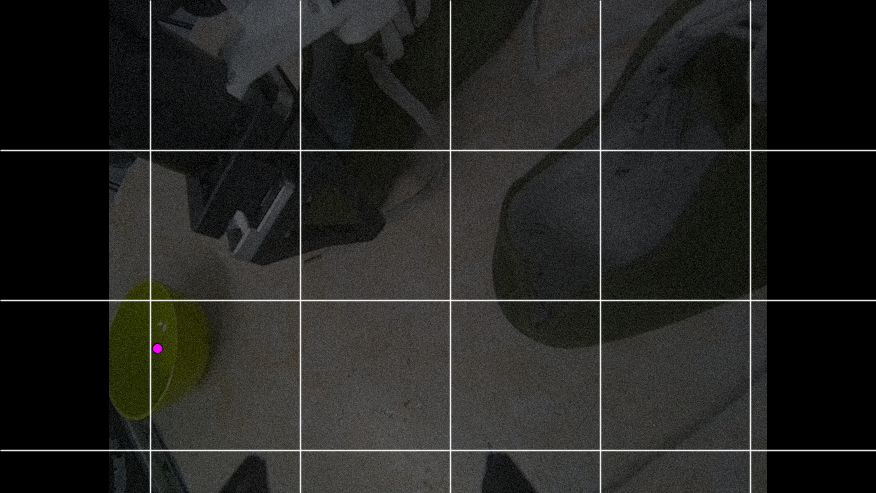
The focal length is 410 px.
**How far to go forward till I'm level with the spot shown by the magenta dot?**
~9.8 inches

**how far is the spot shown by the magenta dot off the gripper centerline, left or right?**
Left 8.7 inches

